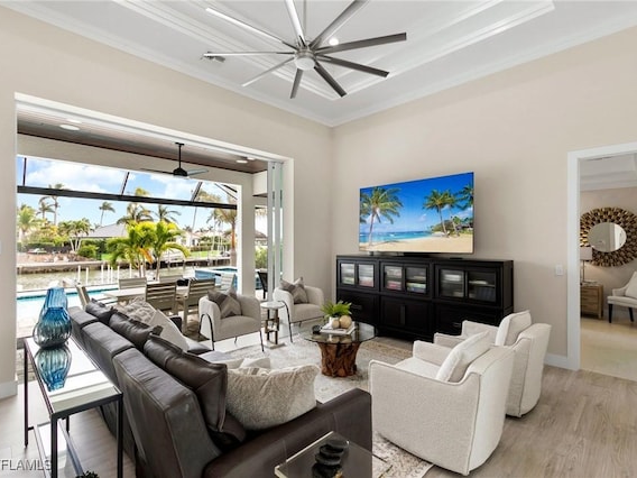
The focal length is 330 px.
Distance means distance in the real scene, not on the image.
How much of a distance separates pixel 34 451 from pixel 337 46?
3.69 meters

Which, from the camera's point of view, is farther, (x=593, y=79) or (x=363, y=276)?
(x=363, y=276)

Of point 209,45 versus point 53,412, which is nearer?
point 53,412

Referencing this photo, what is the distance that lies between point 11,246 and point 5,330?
0.79 meters

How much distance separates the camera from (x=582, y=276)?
667cm

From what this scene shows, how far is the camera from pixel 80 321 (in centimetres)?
264

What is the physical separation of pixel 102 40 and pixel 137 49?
337 mm

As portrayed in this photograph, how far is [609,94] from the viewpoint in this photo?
338cm

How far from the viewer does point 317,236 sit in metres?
6.08

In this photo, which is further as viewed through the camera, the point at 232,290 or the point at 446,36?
the point at 232,290

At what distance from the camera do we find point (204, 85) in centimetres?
458

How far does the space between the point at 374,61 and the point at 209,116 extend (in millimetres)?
2348

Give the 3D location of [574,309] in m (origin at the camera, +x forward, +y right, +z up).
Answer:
(3.58, 2.87, -0.79)

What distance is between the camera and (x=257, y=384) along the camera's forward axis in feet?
4.89

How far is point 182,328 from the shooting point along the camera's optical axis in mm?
5289

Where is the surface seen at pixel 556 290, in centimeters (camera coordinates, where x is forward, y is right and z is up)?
(371, 276, -59)

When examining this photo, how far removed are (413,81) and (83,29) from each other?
395 centimetres

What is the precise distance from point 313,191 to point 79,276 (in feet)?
17.0

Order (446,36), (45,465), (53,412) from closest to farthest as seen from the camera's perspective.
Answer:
(53,412)
(45,465)
(446,36)

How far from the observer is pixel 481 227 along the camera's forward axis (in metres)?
4.35

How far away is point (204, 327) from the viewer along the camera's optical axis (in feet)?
13.7

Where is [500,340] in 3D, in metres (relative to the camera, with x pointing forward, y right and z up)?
(2.66, 1.50, -0.84)

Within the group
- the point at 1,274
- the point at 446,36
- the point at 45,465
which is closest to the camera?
the point at 45,465
